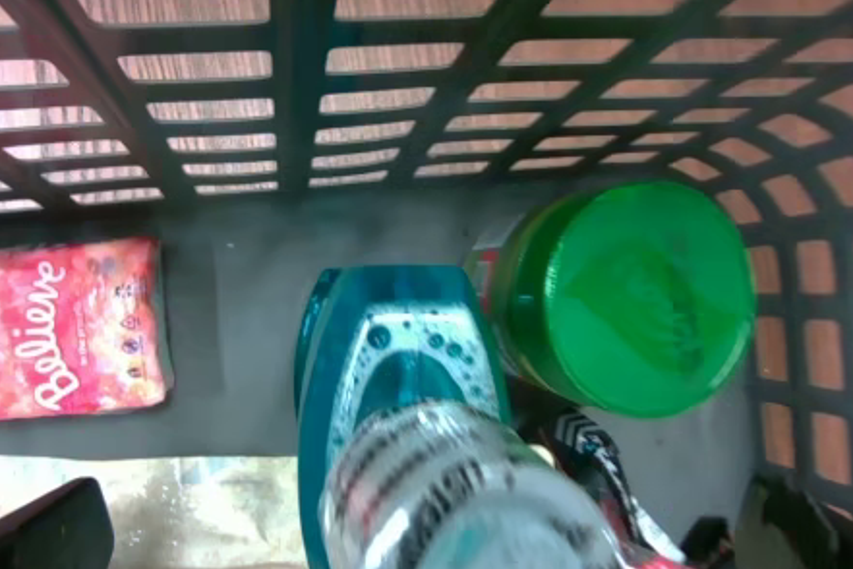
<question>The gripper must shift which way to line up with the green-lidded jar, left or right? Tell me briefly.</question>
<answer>From the hand's current position, the green-lidded jar is to the right.</answer>
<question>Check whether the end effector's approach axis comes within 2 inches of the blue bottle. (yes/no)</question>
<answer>yes</answer>
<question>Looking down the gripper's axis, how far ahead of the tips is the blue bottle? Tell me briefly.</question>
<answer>The gripper's remaining advance to be level with the blue bottle is 0.7 inches.</answer>
